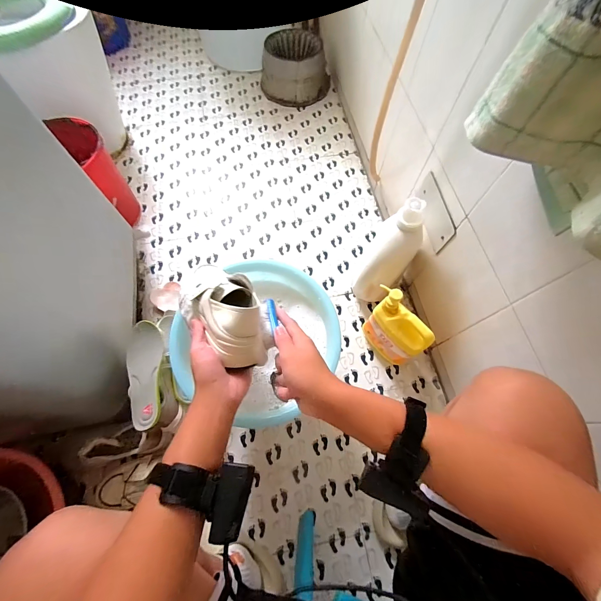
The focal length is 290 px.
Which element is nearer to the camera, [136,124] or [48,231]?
[48,231]

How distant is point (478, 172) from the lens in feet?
1.791

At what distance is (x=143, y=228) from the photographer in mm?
1007

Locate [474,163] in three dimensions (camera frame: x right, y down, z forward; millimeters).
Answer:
(334, -262, 553)

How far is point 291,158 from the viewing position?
1.147 meters

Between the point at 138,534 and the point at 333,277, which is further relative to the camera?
the point at 333,277

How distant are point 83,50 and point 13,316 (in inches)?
34.18

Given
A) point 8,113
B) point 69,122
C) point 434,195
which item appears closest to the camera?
point 8,113

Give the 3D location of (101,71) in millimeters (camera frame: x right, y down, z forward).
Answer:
(-642, -739, 931)

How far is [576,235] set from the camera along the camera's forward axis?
31.1cm

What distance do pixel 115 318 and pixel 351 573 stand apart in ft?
2.586

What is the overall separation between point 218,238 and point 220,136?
1.617ft

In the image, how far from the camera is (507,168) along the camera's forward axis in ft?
1.570

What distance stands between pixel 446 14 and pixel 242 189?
2.408 feet

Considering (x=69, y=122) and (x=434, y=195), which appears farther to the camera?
(x=69, y=122)

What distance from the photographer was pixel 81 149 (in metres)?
0.835

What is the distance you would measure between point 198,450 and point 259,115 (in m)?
1.312

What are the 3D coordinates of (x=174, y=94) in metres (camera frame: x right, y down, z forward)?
(-0.560, -0.915, 1.283)

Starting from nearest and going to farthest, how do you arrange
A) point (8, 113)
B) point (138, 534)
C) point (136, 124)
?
point (138, 534), point (8, 113), point (136, 124)

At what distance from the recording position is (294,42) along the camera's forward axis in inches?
45.66

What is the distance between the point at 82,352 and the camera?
635 millimetres

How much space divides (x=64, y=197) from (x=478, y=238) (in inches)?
33.04

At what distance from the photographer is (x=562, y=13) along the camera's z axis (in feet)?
0.851
